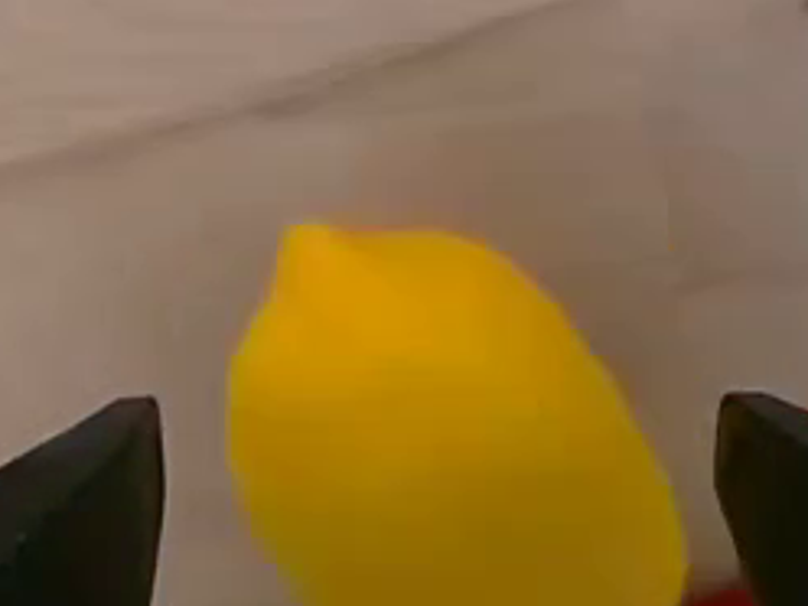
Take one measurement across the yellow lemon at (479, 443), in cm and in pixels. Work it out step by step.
Actual size ≈ 4.4 cm
Endpoints: (288, 574), (597, 363)
Size in the image = √((597 − 288)² + (574 − 363)²) = 374 px
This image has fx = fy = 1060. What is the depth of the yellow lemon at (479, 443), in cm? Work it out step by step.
Depth = focal length × actual size / size in the image = 1060 × 4.4 / 374 = 12.5 cm
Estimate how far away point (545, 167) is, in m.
0.16
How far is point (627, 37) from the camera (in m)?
0.15
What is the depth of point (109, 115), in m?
0.16
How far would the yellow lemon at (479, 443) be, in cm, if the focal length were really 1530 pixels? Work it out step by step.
Depth = focal length × actual size / size in the image = 1530 × 4.4 / 374 = 18.0 cm
